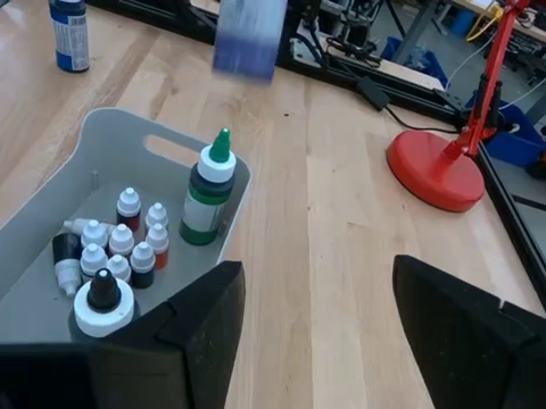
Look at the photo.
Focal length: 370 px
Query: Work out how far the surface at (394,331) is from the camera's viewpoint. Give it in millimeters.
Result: 334
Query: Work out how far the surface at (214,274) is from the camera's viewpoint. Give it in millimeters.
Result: 88
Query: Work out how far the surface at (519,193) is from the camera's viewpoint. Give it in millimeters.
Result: 2322
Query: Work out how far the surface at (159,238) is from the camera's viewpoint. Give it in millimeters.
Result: 282
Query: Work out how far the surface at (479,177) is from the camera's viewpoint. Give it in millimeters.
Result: 513
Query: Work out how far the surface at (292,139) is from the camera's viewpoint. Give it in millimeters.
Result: 483
